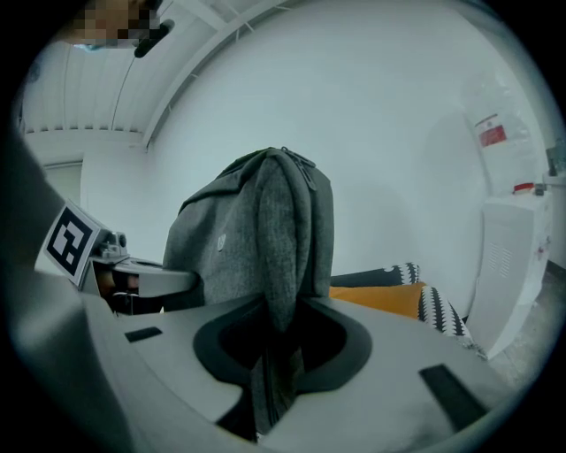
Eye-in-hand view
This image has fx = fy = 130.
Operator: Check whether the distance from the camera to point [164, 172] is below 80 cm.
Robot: Nope.
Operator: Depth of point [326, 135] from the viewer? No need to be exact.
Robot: Looking through the camera, point [326, 135] is about 53 cm away.
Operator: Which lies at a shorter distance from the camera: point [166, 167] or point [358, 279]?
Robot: Between point [166, 167] and point [358, 279], the lens is nearest to point [358, 279].
